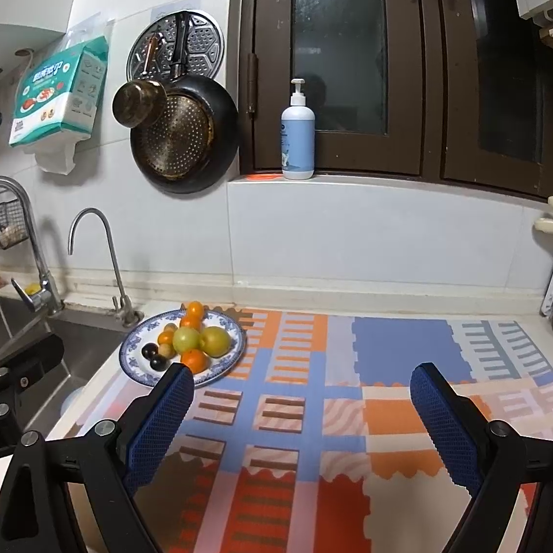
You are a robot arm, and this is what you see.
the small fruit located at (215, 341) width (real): 46 mm.
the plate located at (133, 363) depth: 409 mm.
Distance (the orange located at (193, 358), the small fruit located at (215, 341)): 43 mm.
